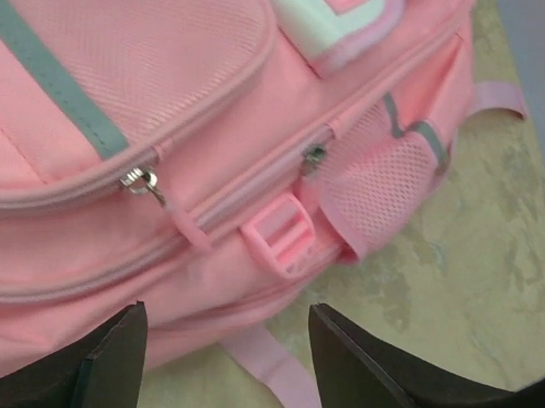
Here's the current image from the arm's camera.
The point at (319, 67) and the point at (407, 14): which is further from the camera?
Looks like the point at (407, 14).
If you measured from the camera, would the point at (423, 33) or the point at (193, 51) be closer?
The point at (193, 51) is nearer.
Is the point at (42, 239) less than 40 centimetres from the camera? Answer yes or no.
yes
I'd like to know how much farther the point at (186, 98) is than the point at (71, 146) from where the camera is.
Something like 2.3 centimetres.
